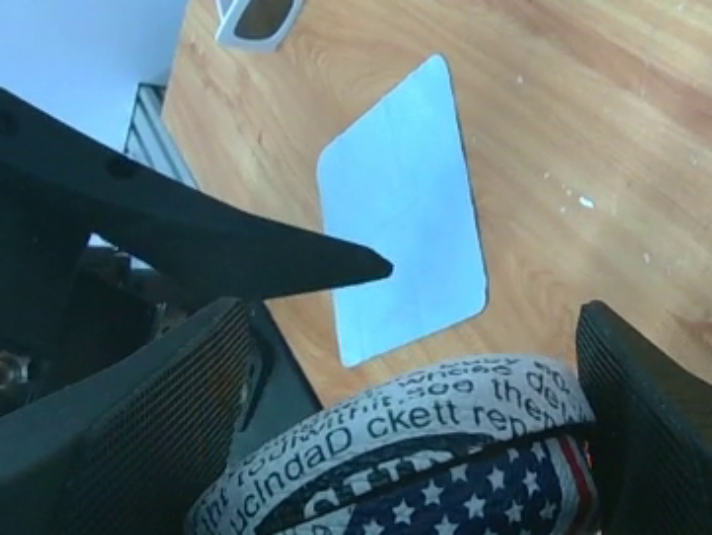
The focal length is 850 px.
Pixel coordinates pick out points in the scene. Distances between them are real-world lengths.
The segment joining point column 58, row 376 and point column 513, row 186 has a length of 204 millimetres.
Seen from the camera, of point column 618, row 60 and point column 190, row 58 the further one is point column 190, row 58.
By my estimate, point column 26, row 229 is 250 millimetres from the camera.
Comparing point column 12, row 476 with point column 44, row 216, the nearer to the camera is point column 12, row 476.
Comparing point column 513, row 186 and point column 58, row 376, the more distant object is point column 513, row 186.
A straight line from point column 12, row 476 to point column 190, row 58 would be 706 millimetres long.
